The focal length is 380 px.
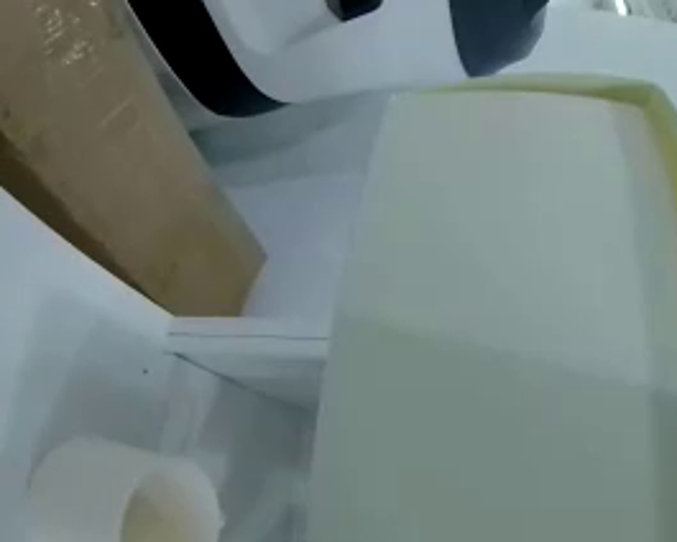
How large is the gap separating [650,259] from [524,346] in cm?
3.8

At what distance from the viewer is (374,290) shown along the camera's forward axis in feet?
0.304

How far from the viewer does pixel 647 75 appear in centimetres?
65.8

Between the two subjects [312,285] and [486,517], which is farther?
[312,285]

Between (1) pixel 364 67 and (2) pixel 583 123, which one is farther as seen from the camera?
(1) pixel 364 67

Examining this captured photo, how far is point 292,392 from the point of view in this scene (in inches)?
15.28

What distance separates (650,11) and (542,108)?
4.188 m

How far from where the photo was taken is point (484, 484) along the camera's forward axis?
2.51 inches

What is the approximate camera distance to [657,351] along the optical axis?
0.197 feet

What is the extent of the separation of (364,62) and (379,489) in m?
0.538

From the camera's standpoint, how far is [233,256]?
53.4 centimetres

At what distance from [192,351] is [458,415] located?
0.281m

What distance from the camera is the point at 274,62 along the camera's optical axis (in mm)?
515

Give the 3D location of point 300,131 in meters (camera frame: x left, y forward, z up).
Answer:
(0.087, 0.837, 0.279)

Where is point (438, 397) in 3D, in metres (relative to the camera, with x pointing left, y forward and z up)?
(-0.019, 0.076, -0.026)

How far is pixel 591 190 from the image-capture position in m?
0.084
